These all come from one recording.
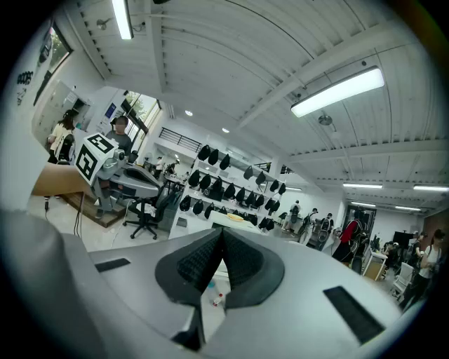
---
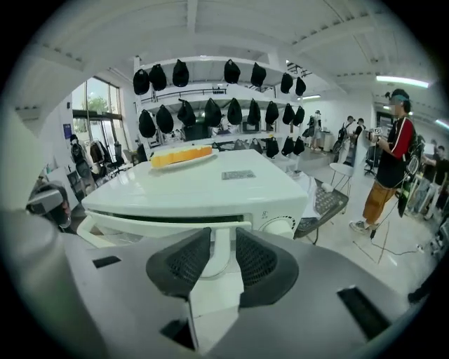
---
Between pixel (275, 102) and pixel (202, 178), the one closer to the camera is pixel (202, 178).
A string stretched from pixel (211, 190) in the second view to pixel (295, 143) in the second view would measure 1.65 m.
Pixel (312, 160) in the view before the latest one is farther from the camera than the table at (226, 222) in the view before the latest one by 1.57 m.
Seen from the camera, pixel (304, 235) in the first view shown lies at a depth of 3.53 m.
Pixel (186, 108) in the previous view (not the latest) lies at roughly 2.07 m from the camera.
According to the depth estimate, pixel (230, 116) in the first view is 2.37 m from the camera.
